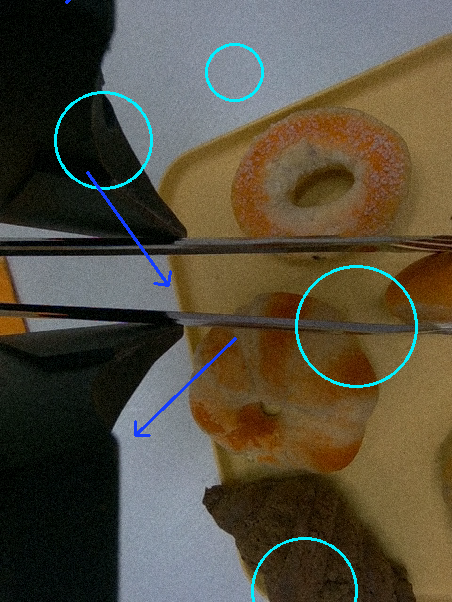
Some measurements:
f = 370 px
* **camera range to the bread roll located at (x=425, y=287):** 16.4 centimetres
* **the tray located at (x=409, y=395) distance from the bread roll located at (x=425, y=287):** 7.6 centimetres
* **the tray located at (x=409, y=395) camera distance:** 20.8 centimetres
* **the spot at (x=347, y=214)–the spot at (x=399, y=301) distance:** 5.1 centimetres
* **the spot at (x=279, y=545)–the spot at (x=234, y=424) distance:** 6.7 centimetres
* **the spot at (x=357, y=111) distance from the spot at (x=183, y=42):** 14.6 centimetres
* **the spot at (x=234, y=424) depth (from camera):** 22.2 centimetres
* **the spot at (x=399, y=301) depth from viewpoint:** 17.5 centimetres
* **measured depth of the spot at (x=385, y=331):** 20.6 centimetres
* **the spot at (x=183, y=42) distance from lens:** 25.9 centimetres
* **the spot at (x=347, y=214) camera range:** 18.9 centimetres
